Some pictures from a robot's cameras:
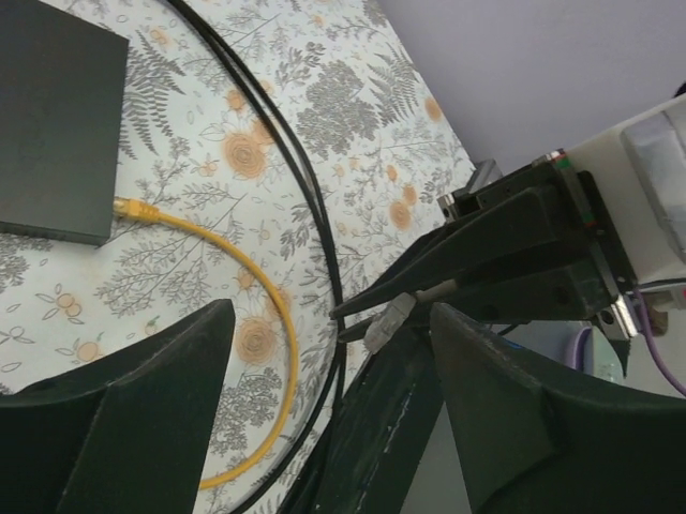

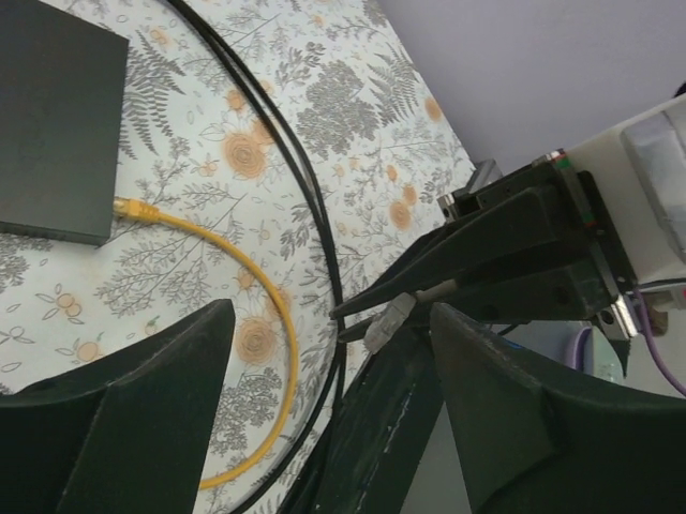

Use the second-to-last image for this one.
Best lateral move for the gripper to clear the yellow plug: right.
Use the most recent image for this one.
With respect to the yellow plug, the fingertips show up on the right side of the frame.
